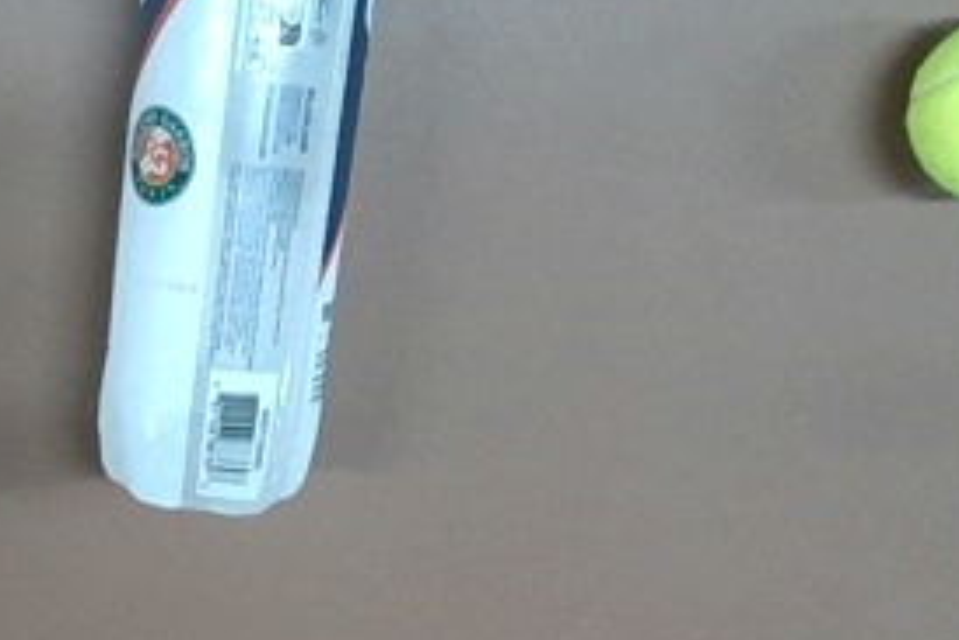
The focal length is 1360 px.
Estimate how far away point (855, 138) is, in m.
0.507
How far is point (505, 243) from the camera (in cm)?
50.3
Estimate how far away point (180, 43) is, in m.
0.410
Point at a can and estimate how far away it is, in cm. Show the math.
Location: (239, 173)
Opposite edges: (124, 162), (347, 185)
Size in the image = sqrt((347 - 124)^2 + (185 - 162)^2) = 224 px
Real size: about 7.1 cm
Distance = focal length * real size / size in the image = 1360 * 7.1 / 224 = 43.1 cm
